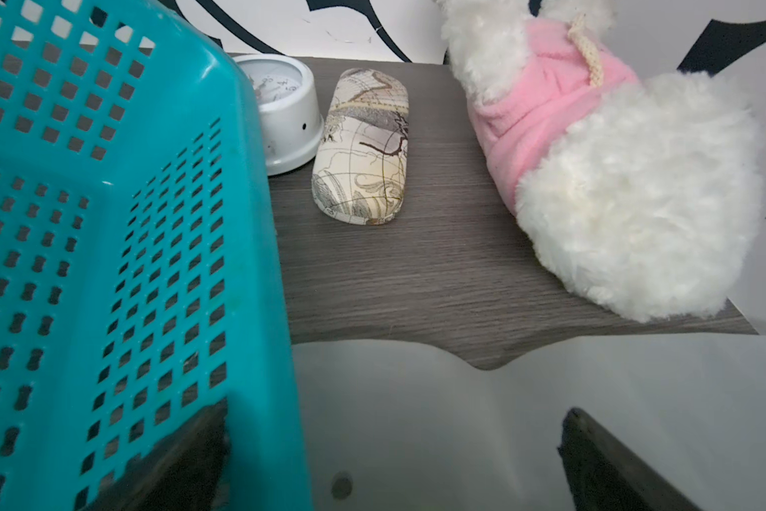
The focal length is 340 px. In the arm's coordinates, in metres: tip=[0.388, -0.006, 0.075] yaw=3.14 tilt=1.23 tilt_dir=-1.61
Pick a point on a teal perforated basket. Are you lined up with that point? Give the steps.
Teal perforated basket: at (113, 299)
Going straight down, the gripper lands at: (392, 469)
Offset right in the image: about -0.141 m
Offset up in the image: about 0.063 m
Image right, in the arm's axes = (cos(yaw), sin(yaw)) = (cos(3.14), sin(3.14)) = (-1.000, 0.002)
Image up, in the arm's axes = (-sin(yaw), cos(yaw)) = (-0.002, -1.000)
Move = offset right * image right + offset up * image up = -0.141 * (-1.000, 0.002) + 0.063 * (-0.002, -1.000) = (0.141, -0.063) m
Goal = tip + move = (0.388, -0.006) + (0.141, -0.063) = (0.529, -0.069) m
Length of the move = sqrt(0.141^2 + (-0.063)^2) = 0.154 m
Lined up (within 0.02 m)? 0.154 >= 0.02, so no
